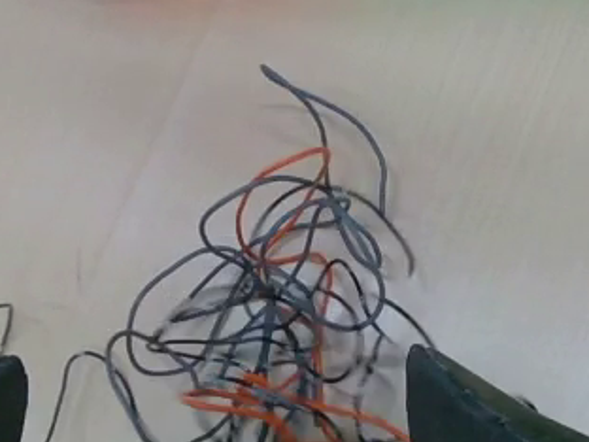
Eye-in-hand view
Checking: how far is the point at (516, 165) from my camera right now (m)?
~0.265 m

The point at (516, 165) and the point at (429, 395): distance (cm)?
~14.9 cm

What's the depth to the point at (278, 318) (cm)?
~26.8 cm

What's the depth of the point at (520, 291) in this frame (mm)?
~251 mm

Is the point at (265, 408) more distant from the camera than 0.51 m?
no

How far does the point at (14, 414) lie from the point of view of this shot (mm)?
~135 mm

